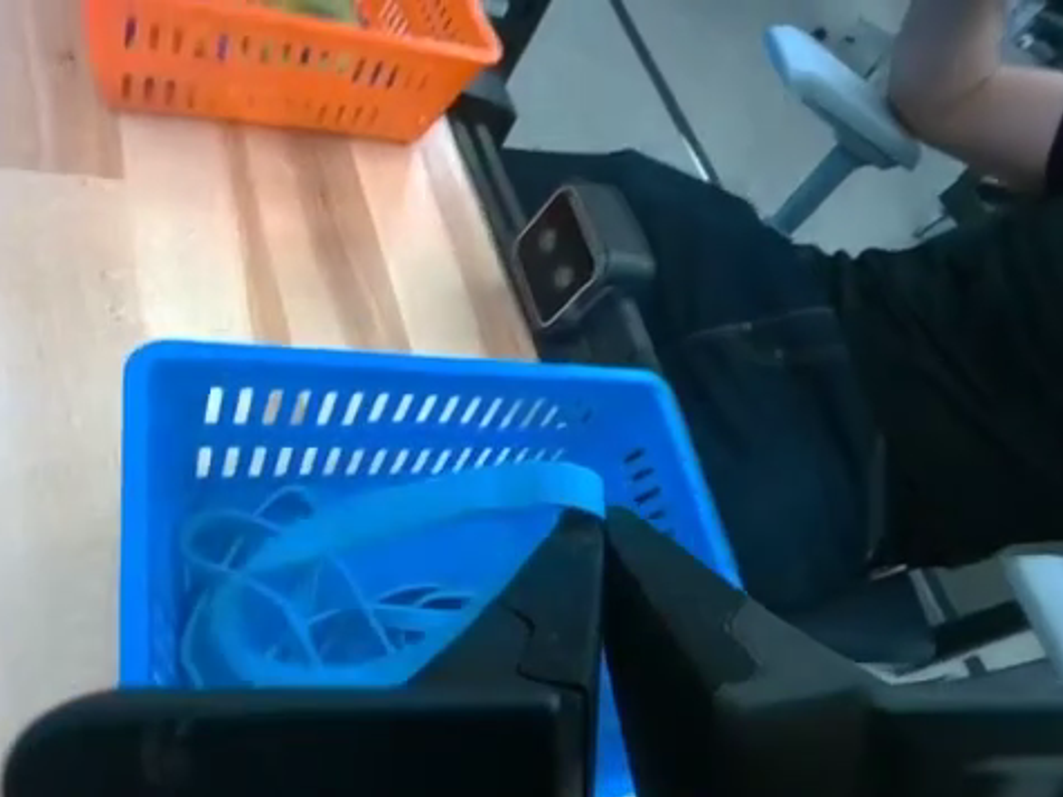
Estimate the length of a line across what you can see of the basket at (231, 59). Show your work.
Real size: about 13.7 cm
Opposite edges: (95, 70), (480, 70)
Size in the image = 480 - 95 = 385 px
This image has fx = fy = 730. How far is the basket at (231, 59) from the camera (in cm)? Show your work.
Distance from the camera = focal length * real size / size in the image = 730 * 13.7 / 385 = 26.0 cm
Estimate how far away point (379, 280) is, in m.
0.280
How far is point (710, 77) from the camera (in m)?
2.536
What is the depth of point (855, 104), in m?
0.756
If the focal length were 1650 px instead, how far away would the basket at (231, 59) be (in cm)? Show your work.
Distance from the camera = focal length * real size / size in the image = 1650 * 13.7 / 385 = 58.7 cm
